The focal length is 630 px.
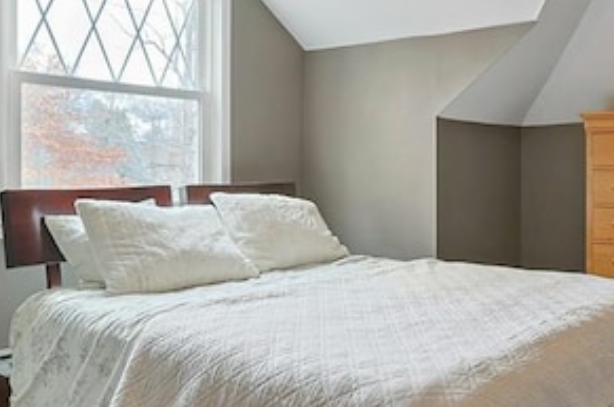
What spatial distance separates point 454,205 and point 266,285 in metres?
1.68

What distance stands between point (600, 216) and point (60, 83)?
3.12 metres

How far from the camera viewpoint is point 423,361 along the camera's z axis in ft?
5.10

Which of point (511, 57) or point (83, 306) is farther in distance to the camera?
point (511, 57)

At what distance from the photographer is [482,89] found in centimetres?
373

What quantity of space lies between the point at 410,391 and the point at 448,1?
2714 mm

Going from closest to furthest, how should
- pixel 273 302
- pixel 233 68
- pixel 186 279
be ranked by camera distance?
pixel 273 302
pixel 186 279
pixel 233 68

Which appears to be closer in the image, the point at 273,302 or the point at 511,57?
the point at 273,302

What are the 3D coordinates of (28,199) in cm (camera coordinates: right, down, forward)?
(-119, -2, 314)

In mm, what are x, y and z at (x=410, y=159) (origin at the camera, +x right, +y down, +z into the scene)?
(668, -280, 3922)

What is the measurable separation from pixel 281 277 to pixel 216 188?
107 cm

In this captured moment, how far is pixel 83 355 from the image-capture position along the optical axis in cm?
239

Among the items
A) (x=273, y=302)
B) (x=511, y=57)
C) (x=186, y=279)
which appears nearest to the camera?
(x=273, y=302)

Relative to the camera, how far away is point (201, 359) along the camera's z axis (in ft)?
6.15

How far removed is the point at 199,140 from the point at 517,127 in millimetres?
2253

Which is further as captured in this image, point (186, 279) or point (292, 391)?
point (186, 279)

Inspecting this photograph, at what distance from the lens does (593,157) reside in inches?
144

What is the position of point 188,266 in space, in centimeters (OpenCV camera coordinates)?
(-47, 26, 283)

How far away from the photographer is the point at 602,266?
3.66m

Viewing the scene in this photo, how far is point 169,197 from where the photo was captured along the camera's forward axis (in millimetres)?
3664

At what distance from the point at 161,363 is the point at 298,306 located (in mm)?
491

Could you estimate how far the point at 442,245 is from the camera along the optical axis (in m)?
3.85

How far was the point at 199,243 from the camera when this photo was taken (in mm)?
2938
